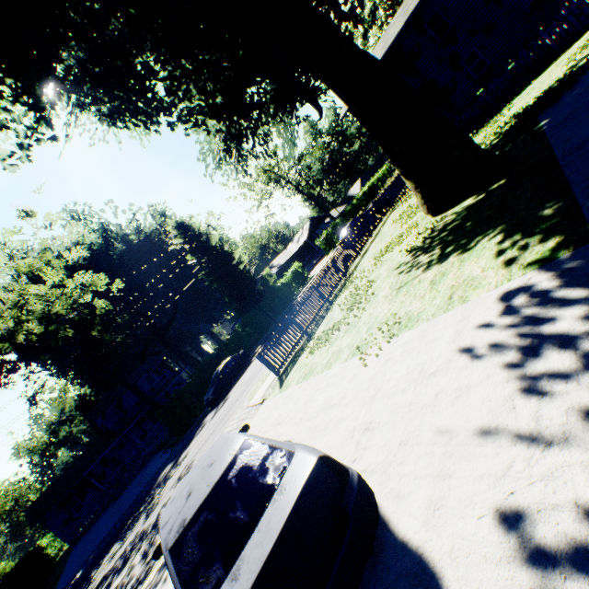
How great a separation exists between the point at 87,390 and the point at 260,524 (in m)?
82.1

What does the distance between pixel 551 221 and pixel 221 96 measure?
14.8 metres

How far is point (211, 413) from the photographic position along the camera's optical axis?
66.7 feet

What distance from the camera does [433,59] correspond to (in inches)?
814

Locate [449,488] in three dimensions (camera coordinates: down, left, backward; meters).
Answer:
(1.85, -1.48, -2.81)

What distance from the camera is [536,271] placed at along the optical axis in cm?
407

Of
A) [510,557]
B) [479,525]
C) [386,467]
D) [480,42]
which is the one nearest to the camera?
[510,557]

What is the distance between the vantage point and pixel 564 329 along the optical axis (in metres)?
3.06

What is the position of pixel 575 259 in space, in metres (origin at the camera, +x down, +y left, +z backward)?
(-0.43, -3.48, -3.64)

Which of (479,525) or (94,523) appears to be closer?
(479,525)

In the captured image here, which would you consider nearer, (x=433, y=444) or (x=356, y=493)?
(x=356, y=493)

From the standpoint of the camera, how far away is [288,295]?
117ft

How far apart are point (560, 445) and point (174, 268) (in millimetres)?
53081

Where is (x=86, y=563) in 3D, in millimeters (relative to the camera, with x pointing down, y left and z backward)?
(14868, 11513, -16266)

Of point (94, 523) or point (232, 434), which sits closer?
point (232, 434)

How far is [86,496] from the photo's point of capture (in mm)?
33188

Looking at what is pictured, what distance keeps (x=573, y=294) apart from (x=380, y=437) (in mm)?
2906

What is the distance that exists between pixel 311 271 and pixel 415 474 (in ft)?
159

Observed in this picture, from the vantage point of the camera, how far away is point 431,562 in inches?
97.2

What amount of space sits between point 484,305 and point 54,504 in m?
44.2

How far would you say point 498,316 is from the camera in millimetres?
4031

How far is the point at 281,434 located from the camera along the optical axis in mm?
7238

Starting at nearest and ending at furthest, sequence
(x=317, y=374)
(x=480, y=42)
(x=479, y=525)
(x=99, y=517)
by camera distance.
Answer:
(x=479, y=525), (x=317, y=374), (x=480, y=42), (x=99, y=517)
